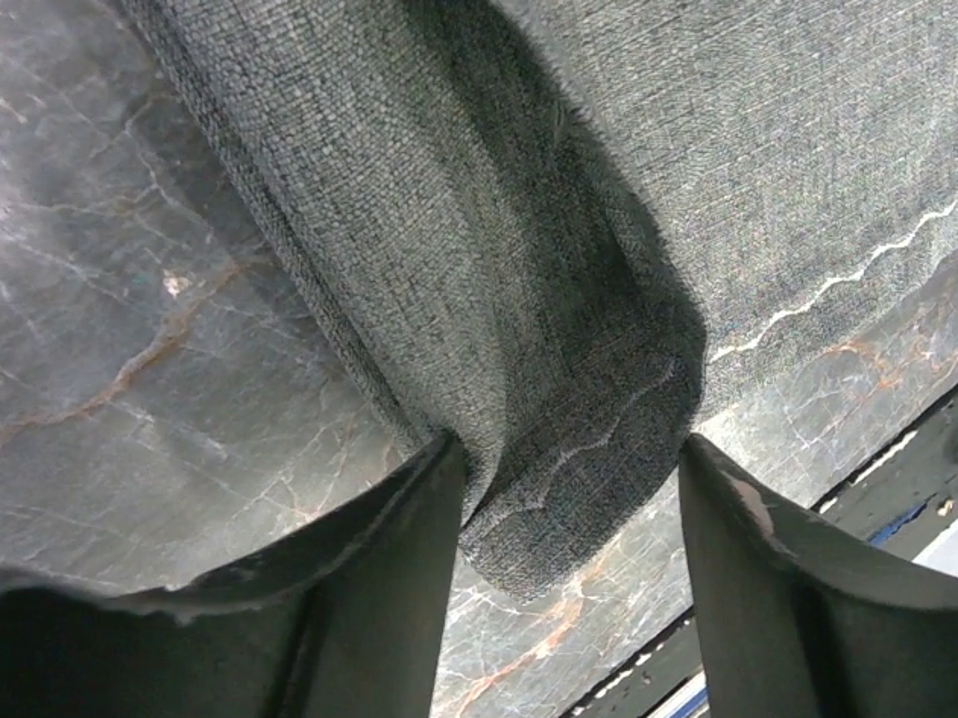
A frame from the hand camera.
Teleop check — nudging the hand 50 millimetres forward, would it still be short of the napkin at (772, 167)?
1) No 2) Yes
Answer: 2)
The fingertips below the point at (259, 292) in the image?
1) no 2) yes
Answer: 2)
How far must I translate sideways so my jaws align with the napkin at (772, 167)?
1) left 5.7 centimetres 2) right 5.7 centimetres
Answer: 2)
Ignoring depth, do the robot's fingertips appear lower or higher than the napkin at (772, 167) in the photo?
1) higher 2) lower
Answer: 2)
